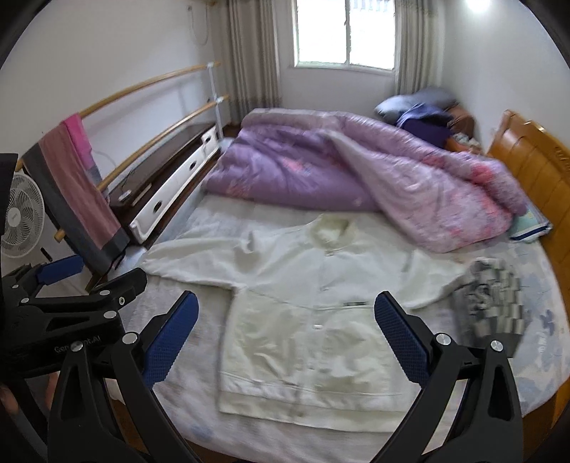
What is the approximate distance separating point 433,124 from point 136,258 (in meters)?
2.787

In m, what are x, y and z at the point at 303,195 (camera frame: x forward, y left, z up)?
(0.851, -0.073, 0.138)

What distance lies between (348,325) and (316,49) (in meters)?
3.243

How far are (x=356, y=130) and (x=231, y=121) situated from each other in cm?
248.3

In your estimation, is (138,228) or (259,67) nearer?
(138,228)

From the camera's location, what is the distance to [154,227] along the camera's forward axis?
4.882 feet

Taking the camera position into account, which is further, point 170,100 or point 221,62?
point 221,62

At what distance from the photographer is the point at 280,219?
2.715ft

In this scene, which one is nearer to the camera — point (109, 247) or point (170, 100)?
point (109, 247)

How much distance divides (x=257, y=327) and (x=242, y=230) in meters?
0.375

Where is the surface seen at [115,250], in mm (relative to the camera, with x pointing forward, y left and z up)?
(1097, 1087, -126)

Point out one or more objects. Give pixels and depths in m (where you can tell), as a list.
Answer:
- fan [21,221]
- towel rail [141,85]: 1.048 m

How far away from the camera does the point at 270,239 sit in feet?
2.474

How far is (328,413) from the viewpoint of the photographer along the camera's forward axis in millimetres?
356

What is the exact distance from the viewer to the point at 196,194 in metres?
0.949

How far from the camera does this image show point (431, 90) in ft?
6.031

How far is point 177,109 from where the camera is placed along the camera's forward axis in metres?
1.903

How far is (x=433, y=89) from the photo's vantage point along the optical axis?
6.021 ft
